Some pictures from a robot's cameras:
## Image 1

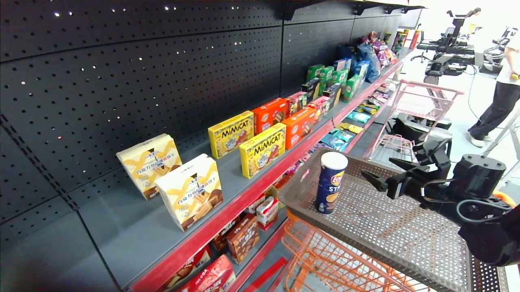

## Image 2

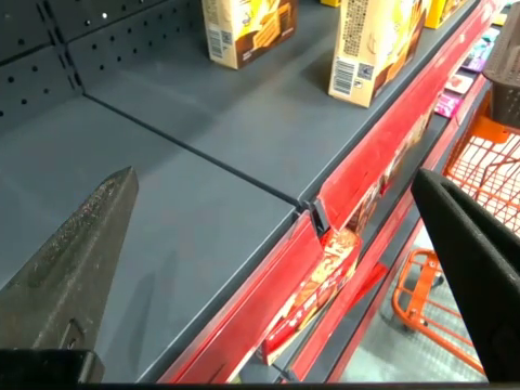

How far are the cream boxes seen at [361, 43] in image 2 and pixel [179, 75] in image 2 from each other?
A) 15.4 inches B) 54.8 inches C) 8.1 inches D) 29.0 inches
C) 8.1 inches
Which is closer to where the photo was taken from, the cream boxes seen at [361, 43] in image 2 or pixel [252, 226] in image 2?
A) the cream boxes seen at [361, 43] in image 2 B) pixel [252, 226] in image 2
B) pixel [252, 226] in image 2
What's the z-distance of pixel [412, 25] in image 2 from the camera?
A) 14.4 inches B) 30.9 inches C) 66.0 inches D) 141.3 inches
A) 14.4 inches
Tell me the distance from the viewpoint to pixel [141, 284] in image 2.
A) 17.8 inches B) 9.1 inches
B) 9.1 inches
